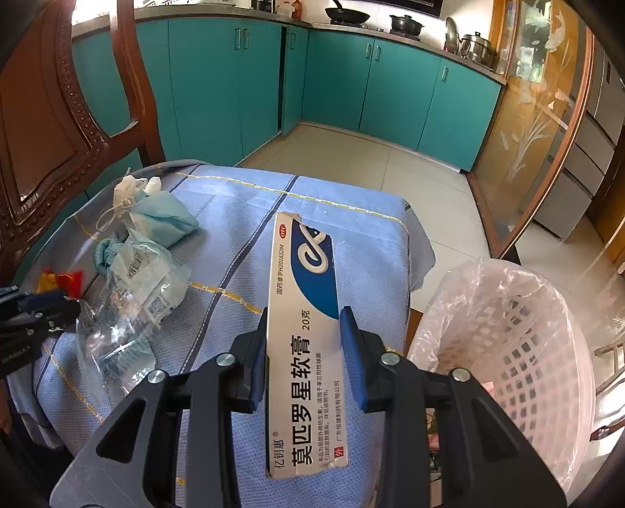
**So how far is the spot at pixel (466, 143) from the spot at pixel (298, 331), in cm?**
approximately 172.7 cm

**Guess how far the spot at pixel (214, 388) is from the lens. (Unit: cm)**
approximately 6.1 cm

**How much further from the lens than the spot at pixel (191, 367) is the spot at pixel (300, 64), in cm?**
approximately 101.6 cm

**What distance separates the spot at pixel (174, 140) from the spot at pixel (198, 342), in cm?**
approximately 74.4 cm

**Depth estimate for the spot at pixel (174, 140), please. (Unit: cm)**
approximately 64.1 cm

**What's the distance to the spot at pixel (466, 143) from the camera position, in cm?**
approximately 122.9 cm

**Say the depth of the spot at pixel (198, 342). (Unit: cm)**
approximately 16.5 cm

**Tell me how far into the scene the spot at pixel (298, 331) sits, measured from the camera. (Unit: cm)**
approximately 10.3 cm

